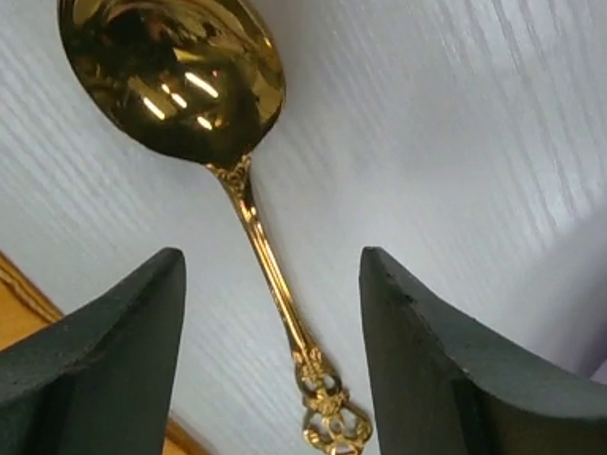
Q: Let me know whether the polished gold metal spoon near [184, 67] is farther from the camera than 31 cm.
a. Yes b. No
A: b
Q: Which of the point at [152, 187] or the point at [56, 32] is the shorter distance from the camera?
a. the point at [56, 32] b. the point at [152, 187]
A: a
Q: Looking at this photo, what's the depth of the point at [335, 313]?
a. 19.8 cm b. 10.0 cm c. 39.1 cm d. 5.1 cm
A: a
